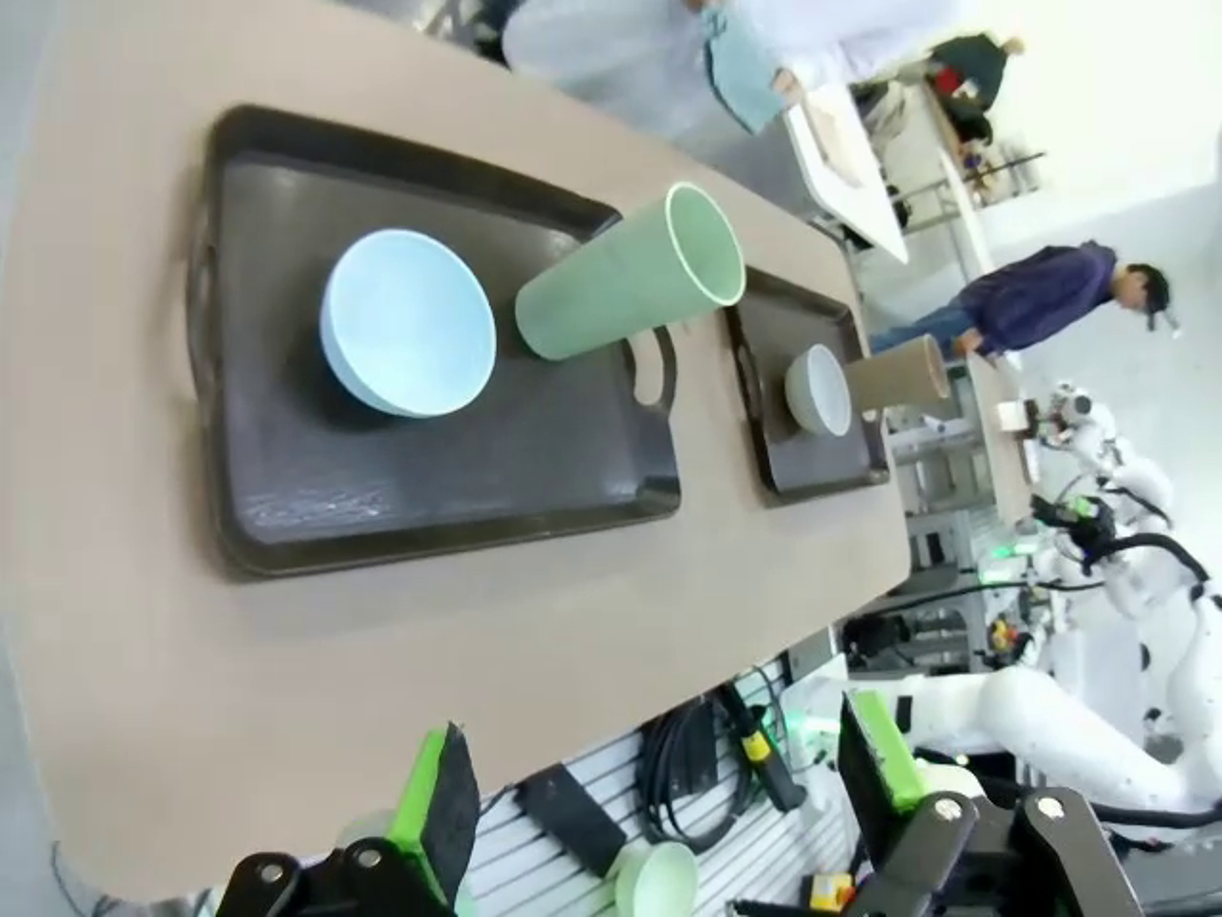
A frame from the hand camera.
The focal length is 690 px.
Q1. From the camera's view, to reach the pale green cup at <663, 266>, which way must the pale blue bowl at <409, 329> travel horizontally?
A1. right

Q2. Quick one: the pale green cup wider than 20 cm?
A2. no

